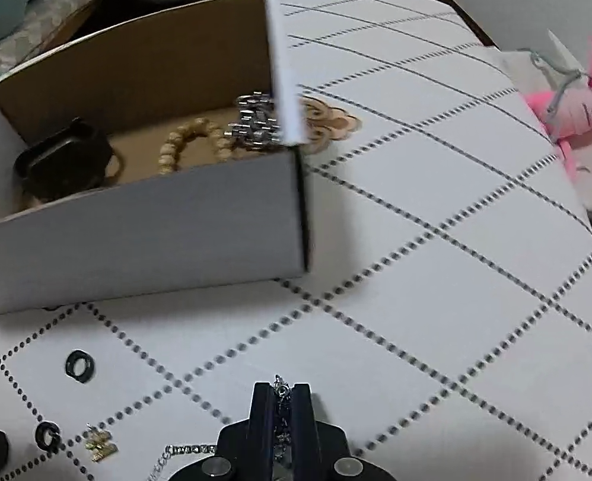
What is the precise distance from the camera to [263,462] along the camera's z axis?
2.74 inches

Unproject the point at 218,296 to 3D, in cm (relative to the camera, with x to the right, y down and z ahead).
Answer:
(-3.1, 2.2, 14.5)

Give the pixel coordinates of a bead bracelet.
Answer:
(187,134)

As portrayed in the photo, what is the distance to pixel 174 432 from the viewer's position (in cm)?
11.7

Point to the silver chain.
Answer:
(182, 451)

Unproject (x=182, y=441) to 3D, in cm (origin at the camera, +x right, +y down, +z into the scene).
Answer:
(-4.2, 7.3, 11.5)

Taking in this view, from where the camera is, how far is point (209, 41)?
0.167 metres

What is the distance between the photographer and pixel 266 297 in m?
0.143

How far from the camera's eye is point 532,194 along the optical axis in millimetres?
164

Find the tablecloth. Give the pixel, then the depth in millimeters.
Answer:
(432, 277), 144 millimeters

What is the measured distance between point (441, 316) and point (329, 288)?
47mm

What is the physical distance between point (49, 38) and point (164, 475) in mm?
725

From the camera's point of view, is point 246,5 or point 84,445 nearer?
point 84,445

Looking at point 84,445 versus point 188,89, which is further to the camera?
point 188,89

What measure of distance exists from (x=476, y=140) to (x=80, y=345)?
226mm

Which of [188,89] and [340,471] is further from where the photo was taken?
[188,89]

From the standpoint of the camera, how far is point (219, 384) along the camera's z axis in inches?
4.97

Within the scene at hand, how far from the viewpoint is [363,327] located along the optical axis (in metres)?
0.135

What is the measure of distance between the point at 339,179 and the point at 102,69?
0.141 m

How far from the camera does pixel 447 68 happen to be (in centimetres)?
22.3
